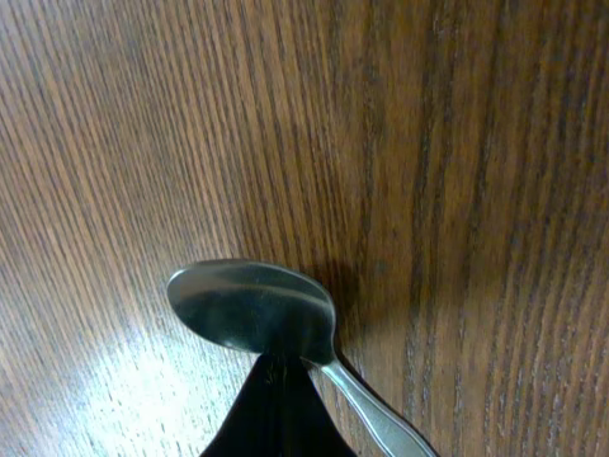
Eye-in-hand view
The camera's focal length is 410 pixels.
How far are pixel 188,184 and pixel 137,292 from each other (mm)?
31
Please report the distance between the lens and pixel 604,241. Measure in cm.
8.2
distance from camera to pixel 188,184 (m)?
0.086
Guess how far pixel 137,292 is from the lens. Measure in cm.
9.7
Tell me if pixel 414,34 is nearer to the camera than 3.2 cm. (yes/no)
No.
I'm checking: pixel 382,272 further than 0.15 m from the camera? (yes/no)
No.
